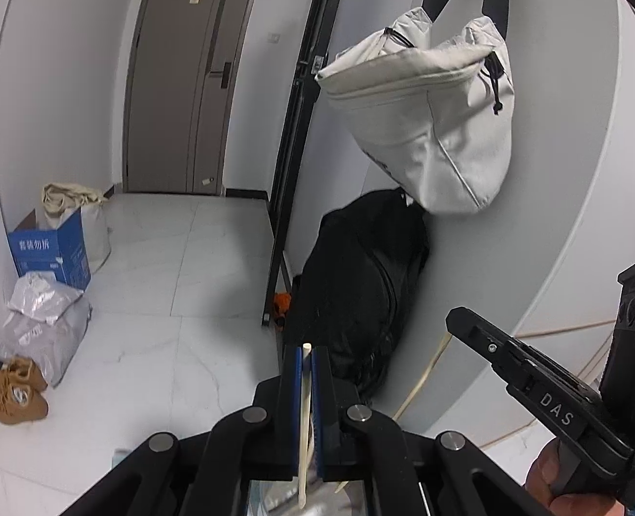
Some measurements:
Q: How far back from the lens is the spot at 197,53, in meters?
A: ~1.692 m
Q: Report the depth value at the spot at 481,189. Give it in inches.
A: ~12.0 in
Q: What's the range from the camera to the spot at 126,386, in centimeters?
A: ~77.9 cm
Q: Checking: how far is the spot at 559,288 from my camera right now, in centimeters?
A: ~29.1 cm
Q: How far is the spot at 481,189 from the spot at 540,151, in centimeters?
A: ~9.7 cm
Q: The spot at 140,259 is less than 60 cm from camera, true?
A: no
